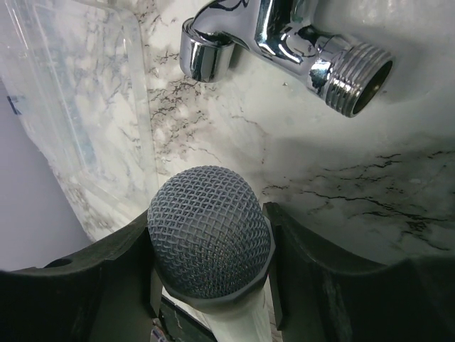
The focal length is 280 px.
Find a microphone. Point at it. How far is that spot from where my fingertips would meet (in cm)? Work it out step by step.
Where the fingertips would meet: at (217, 209), depth: about 14.9 cm
Microphone: at (212, 238), depth: about 9.7 cm
Forward = object depth - fingertip depth = 9.7 - 14.9 = -5.2 cm
Right of the fingertips: about 0.0 cm
Down from the fingertips: about 0.3 cm
Total distance = sqrt(forward^2 + right^2 + down^2) = sqrt((-5.2)^2 + 0.0^2 + 0.3^2) = 5.2 cm
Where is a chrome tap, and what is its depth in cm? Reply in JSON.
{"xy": [345, 70], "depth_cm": 7.3}
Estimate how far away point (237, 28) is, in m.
0.094
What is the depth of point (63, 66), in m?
0.285
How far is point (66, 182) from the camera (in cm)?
58.4
